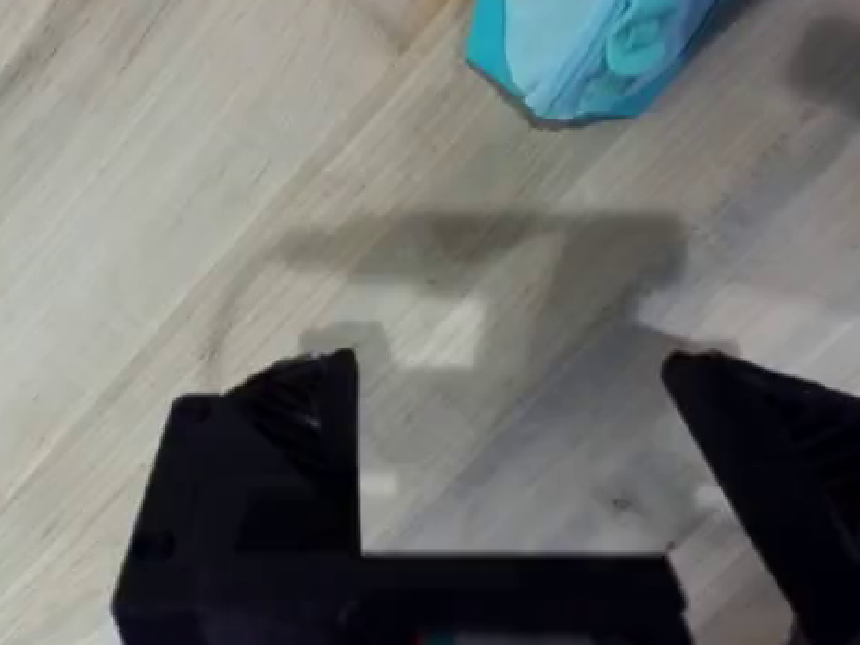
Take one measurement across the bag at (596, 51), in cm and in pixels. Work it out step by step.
Actual size ≈ 8.0 cm
Edges: (466, 51), (686, 51)
Apparent size = 686 − 466 = 220 px
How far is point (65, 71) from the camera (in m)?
0.309
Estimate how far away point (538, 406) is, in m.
0.289
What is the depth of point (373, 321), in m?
0.296
